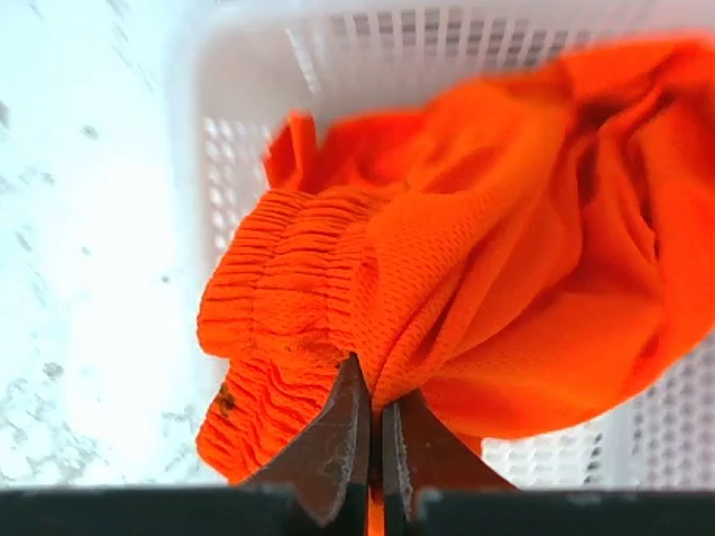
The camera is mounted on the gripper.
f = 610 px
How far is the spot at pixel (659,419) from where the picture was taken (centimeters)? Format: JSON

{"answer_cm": 33.6}

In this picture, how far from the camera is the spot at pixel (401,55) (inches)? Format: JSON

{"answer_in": 12.2}

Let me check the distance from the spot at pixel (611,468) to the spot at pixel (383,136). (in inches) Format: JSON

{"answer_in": 10.0}

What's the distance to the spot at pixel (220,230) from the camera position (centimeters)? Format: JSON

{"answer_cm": 28.5}

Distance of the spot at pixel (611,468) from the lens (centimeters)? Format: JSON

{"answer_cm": 37.9}

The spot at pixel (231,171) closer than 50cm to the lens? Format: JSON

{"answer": true}

